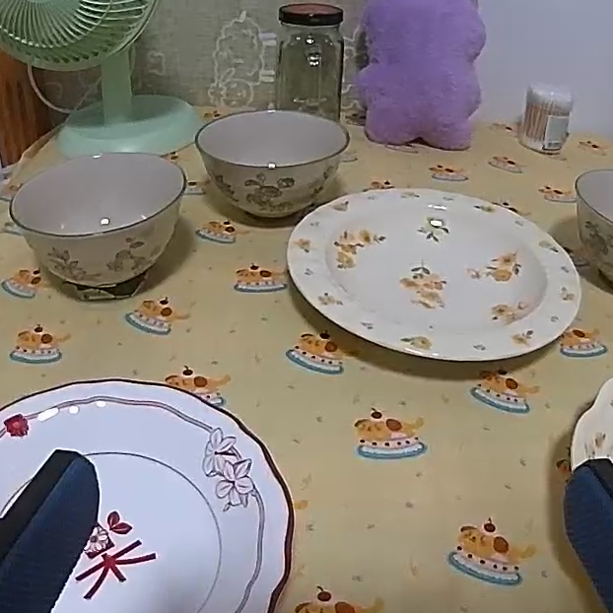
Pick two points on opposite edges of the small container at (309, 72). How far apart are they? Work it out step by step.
Physical size ≈ 7.0 cm
Opposite edges: (278, 59), (342, 62)
Size in the image = √((342 - 278)² + (62 - 59)²) = 64 px
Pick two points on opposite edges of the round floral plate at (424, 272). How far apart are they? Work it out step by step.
Physical size ≈ 20.1 cm
Opposite edges: (288, 258), (578, 290)
Size in the image = √((578 - 288)² + (290 - 258)²) = 292 px
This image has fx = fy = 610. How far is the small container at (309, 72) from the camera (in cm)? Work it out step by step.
Depth = focal length · physical size / size in the image = 610 · 7.0 / 64 = 66.7 cm
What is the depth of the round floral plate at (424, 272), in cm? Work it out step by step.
Depth = focal length · physical size / size in the image = 610 · 20.1 / 292 = 42.0 cm
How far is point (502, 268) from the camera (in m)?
0.448
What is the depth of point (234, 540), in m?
0.250
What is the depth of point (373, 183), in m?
0.576
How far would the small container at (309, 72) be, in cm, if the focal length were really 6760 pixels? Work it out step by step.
Depth = focal length · physical size / size in the image = 6760 · 7.0 / 64 = 739.4 cm
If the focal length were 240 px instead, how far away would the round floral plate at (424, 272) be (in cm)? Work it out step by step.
Depth = focal length · physical size / size in the image = 240 · 20.1 / 292 = 16.5 cm
